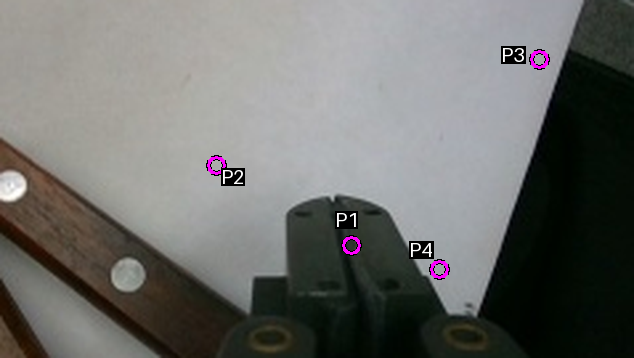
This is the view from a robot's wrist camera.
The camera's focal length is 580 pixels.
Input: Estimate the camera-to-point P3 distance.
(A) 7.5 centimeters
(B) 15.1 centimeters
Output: B
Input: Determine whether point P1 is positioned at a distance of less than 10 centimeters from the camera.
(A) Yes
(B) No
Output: A
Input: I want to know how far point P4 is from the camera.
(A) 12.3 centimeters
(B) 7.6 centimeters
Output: A
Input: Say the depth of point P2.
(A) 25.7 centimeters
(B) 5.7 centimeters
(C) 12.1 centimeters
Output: C
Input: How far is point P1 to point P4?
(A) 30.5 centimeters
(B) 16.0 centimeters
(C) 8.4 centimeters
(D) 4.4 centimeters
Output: D
